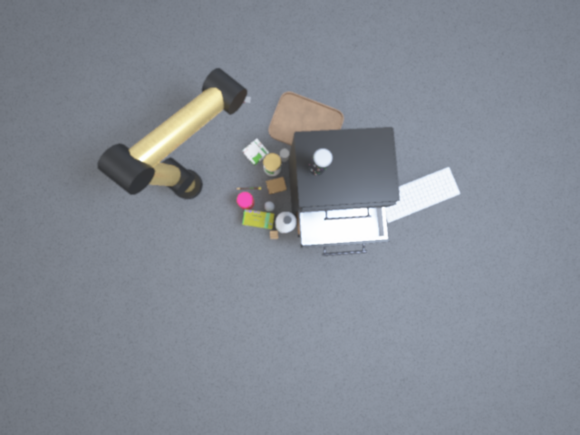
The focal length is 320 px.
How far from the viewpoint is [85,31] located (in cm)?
142.2

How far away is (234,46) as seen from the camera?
4.774 ft

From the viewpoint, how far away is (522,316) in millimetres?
1440

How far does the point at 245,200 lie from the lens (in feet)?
4.251

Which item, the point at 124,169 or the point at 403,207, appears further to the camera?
the point at 403,207

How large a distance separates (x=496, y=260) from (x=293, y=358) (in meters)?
1.002

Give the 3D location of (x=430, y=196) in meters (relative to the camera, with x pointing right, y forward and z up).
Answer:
(0.623, 1.438, 0.095)

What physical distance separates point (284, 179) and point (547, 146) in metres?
1.242

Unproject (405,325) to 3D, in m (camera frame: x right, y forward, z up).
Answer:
(0.504, 1.408, -0.472)

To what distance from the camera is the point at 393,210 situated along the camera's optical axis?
1.424 meters

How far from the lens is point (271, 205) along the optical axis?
54.03 inches

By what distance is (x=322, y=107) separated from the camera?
1454mm

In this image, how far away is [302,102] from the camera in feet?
4.760

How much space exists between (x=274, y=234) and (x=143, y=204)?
573 mm

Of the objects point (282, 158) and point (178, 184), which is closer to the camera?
point (178, 184)

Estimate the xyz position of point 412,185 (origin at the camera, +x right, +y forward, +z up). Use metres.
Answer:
(0.546, 1.438, 0.143)

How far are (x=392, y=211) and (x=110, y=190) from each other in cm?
122.5

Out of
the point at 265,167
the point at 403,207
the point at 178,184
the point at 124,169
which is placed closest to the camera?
the point at 124,169

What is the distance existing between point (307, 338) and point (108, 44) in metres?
1.550

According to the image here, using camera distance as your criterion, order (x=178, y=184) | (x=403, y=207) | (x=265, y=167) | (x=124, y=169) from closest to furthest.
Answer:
(x=124, y=169) → (x=178, y=184) → (x=265, y=167) → (x=403, y=207)

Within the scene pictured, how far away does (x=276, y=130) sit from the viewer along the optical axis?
4.708 ft

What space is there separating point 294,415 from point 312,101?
135.5cm

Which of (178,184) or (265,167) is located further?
(265,167)
